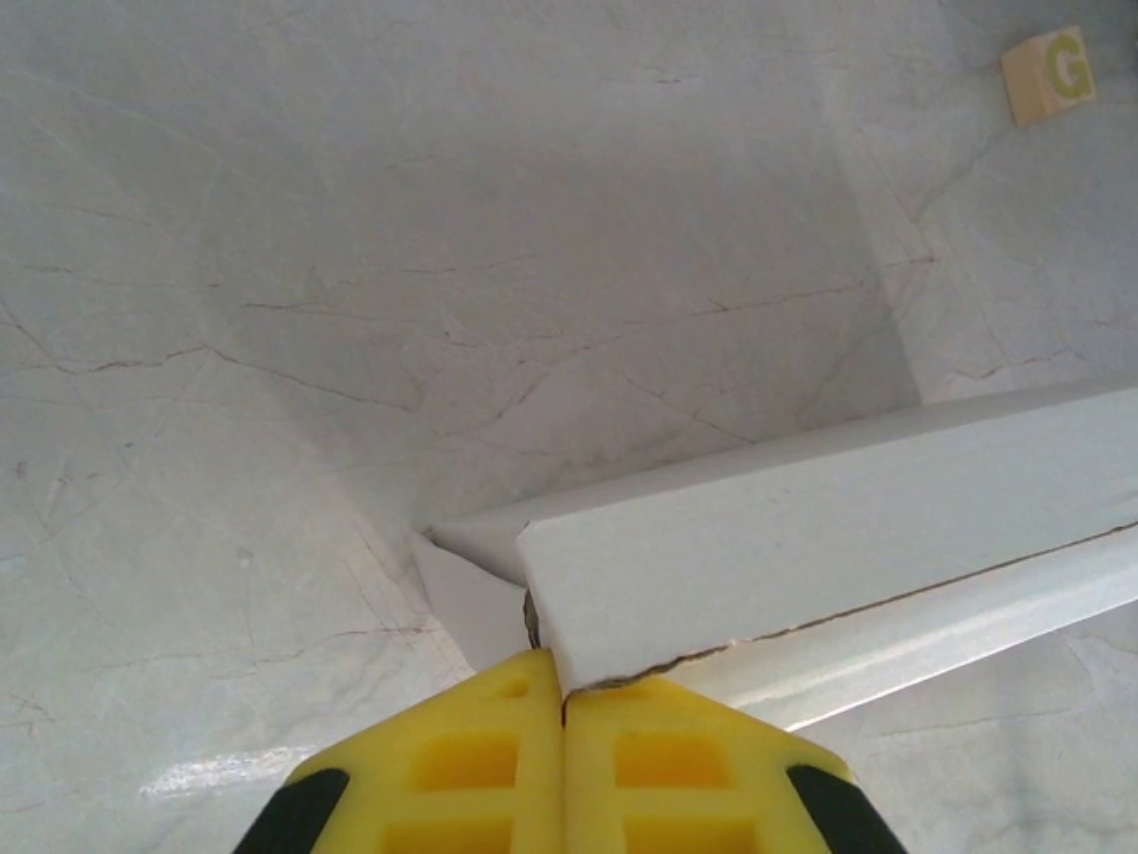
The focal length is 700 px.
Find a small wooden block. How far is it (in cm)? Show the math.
Position in the image: (1049, 79)
Edge pixels: (1036, 38), (1058, 111)
Size in pixels = √((1058 − 1036)² + (111 − 38)²) = 76 px
True size ≈ 3.0 cm
Distance = focal length × true size / size in pixels = 700 × 3.0 / 76 = 27.6 cm
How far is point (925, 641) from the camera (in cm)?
10.3
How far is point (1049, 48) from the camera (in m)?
0.273
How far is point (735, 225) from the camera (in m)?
0.246
